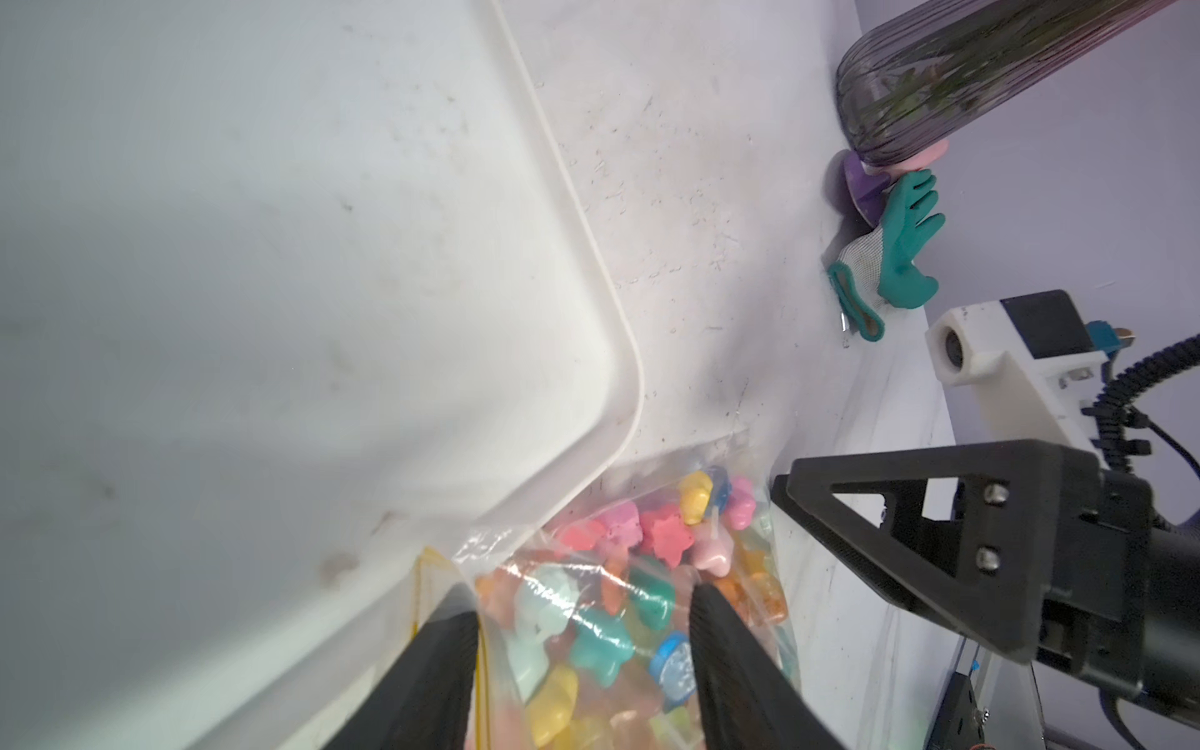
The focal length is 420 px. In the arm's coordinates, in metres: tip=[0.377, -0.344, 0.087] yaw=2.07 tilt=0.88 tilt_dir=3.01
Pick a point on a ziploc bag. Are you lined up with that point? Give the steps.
Ziploc bag: pixel (585, 600)
Spot straight below the gripper: (493, 562)
Offset right in the image ≈ 0.032 m
Offset up in the image ≈ -0.015 m
Image right, in the arm's axes = (cos(yaw), sin(yaw)) = (cos(2.07), sin(2.07)) = (-0.479, 0.878)
Image up, in the arm's axes = (-sin(yaw), cos(yaw)) = (-0.878, -0.479)
Move = offset right × image right + offset up × image up = 0.032 × (-0.479, 0.878) + (-0.015) × (-0.878, -0.479) = (-0.002, 0.035) m
Target = tip + move = (0.377, -0.344) + (-0.002, 0.035) = (0.375, -0.309) m
Distance to move = √((-0.002)² + 0.035²) = 0.035 m
Lined up (within 0.02 m)? 0.035 ≥ 0.02, so no
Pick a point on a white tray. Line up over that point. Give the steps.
White tray: pixel (319, 357)
Spot straight below the gripper: (493, 562)
Offset right in the image ≈ -0.055 m
Offset up in the image ≈ 0.057 m
Image right, in the arm's axes = (cos(yaw), sin(yaw)) = (cos(2.07), sin(2.07)) = (-0.479, 0.878)
Image up, in the arm's axes = (-sin(yaw), cos(yaw)) = (-0.878, -0.479)
Move = offset right × image right + offset up × image up = -0.055 × (-0.479, 0.878) + 0.057 × (-0.878, -0.479) = (-0.024, -0.076) m
Target = tip + move = (0.377, -0.344) + (-0.024, -0.076) = (0.353, -0.420) m
Distance to move = √((-0.024)² + (-0.076)²) = 0.080 m
Lined up to begin with (within 0.02 m)? 0.080 ≥ 0.02, so no
